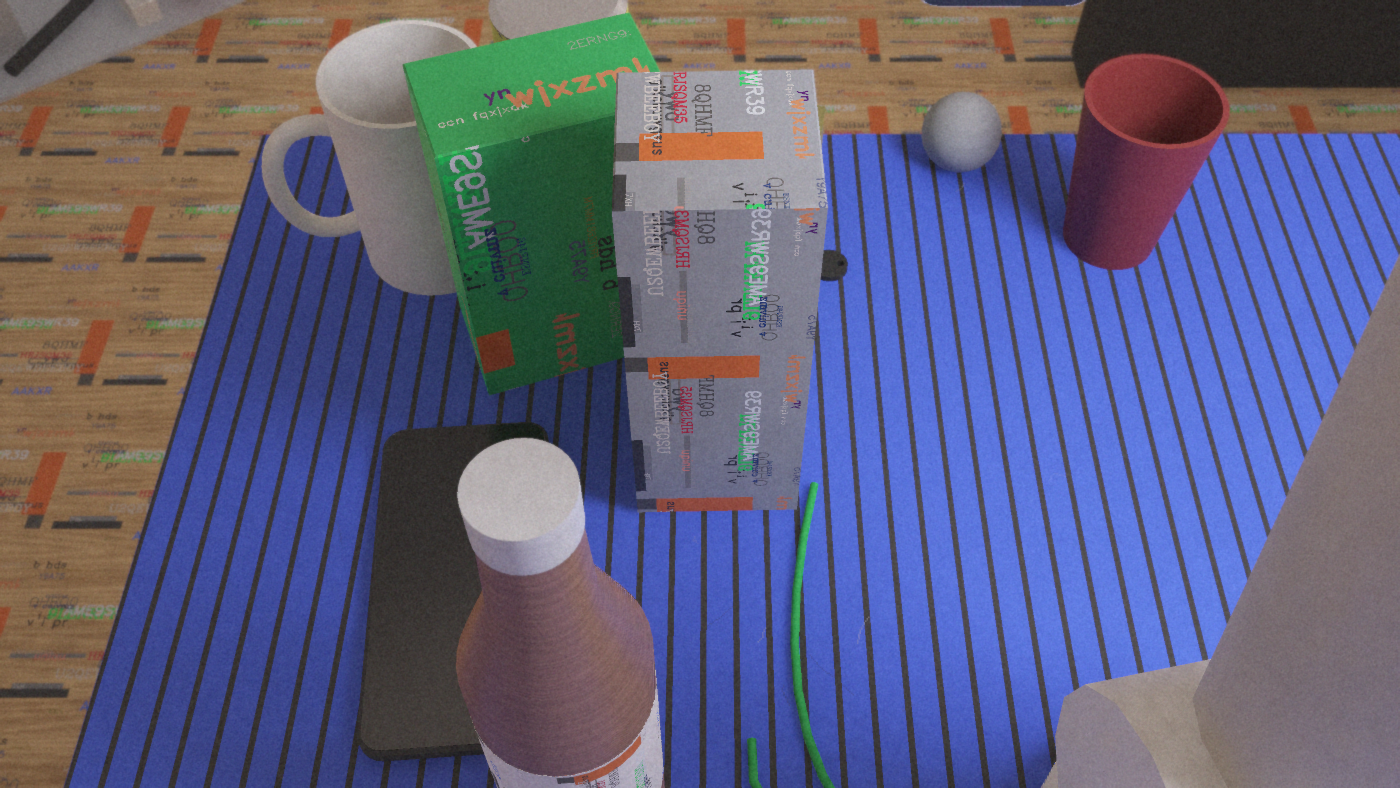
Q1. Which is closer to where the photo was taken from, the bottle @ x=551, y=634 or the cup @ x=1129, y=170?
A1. the bottle

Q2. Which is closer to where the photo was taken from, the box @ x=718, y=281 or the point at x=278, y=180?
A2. the box @ x=718, y=281

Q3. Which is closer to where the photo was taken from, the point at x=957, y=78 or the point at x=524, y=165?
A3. the point at x=524, y=165

